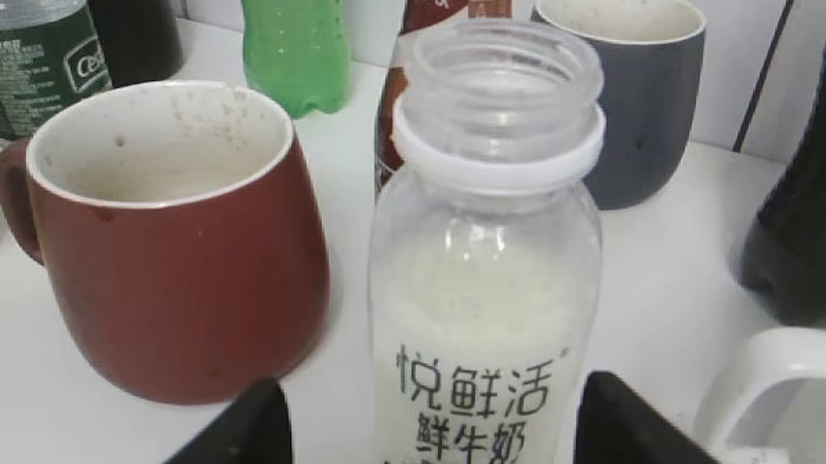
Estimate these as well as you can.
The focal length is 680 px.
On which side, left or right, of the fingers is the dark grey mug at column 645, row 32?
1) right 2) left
1
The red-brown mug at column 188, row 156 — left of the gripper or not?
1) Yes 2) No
1
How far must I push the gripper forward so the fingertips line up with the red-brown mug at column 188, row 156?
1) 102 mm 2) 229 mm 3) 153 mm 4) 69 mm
3
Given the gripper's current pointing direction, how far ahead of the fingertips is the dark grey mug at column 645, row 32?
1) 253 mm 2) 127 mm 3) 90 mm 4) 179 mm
1
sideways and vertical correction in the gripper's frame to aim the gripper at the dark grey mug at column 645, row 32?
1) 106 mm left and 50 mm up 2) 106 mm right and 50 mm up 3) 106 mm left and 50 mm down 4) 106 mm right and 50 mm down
2
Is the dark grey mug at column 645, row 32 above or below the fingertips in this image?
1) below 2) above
2
